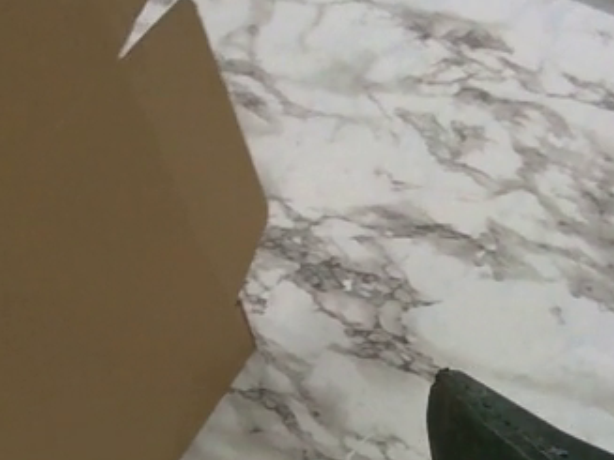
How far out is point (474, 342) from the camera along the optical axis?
0.498 meters

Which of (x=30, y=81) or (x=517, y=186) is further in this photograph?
(x=517, y=186)

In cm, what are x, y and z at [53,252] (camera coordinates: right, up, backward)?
(-10.0, -0.9, -31.2)

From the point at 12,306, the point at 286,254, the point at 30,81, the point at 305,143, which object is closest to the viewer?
the point at 30,81

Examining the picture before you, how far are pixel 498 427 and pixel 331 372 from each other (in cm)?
38.7

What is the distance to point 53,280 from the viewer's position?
0.318m

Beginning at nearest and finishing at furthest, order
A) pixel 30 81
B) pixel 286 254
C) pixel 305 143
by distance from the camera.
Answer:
pixel 30 81, pixel 286 254, pixel 305 143

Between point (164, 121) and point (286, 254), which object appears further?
point (286, 254)

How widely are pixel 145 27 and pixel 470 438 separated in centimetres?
62.0

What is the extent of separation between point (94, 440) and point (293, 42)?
15.20 inches

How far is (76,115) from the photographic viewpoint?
30.1 cm

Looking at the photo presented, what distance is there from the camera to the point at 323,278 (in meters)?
0.533

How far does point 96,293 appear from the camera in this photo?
1.133ft

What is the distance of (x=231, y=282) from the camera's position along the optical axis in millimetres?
453

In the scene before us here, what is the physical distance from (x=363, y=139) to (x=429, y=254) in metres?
0.108

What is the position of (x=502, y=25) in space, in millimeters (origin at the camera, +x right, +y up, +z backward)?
(147, 155, -650)

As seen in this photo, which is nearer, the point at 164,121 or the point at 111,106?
the point at 111,106

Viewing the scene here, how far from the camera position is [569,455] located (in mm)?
101

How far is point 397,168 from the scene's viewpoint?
0.580 metres

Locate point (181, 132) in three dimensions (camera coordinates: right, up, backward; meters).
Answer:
(-0.057, 0.044, -0.369)

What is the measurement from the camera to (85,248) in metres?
0.329

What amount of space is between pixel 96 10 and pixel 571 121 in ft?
1.278

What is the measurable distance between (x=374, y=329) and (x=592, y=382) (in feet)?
0.418
